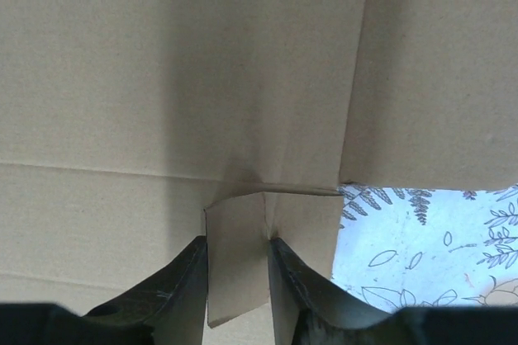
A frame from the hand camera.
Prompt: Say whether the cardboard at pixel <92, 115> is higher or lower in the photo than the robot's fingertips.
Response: Higher.

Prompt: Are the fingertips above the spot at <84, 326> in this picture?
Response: Yes.

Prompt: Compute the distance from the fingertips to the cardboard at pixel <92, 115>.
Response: 7.8 centimeters.

